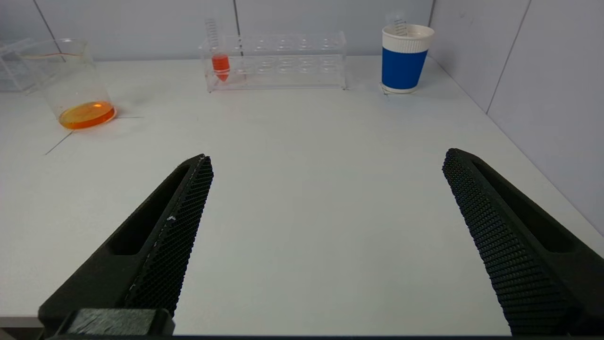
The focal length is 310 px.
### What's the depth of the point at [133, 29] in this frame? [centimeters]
approximately 64.1 centimeters

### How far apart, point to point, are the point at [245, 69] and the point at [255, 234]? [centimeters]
approximately 36.9 centimeters

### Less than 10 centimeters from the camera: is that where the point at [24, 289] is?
no

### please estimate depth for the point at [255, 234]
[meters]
approximately 0.280 meters

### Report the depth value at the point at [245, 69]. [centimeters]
approximately 55.2 centimeters

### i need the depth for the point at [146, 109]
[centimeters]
approximately 48.6 centimeters

